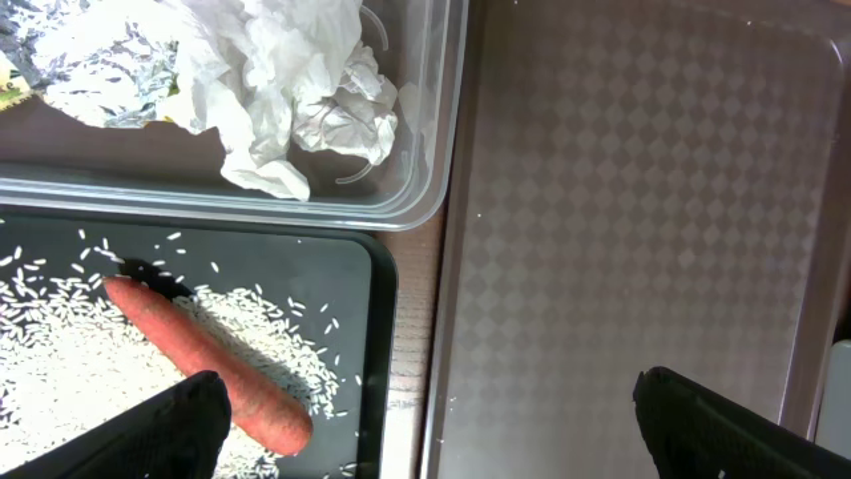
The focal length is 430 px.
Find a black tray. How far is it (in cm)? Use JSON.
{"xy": [323, 266], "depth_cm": 24.8}
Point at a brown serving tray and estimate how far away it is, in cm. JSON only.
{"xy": [652, 193], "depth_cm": 28.7}
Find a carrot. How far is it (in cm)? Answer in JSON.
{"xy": [270, 414], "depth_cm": 22.5}
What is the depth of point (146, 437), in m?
0.072
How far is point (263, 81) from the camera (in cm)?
17.9
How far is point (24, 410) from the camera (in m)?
0.225
